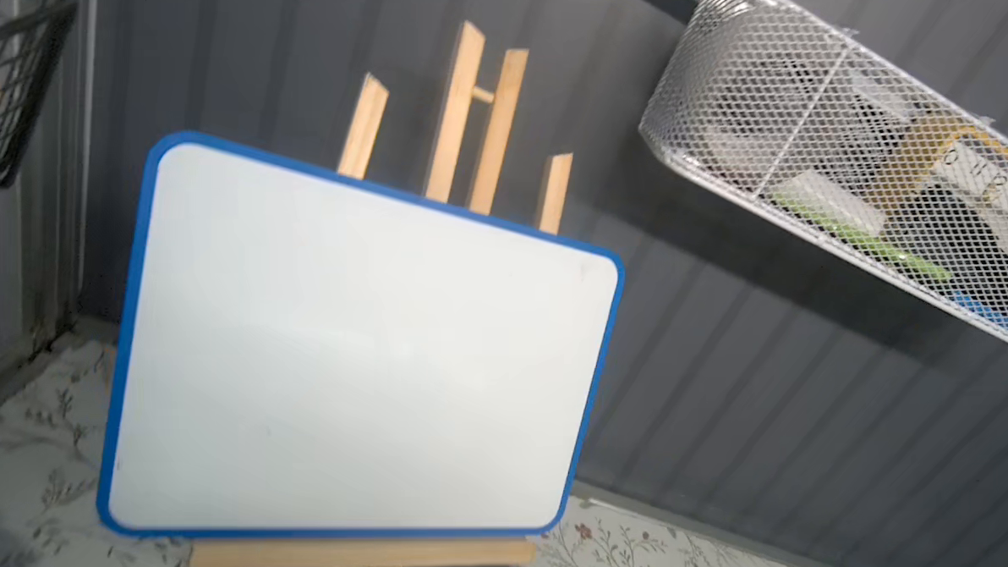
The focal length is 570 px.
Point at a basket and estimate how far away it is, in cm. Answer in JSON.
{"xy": [781, 114], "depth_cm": 35.7}
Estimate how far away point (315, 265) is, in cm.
32.7
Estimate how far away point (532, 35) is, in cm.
44.2
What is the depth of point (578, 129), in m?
0.477
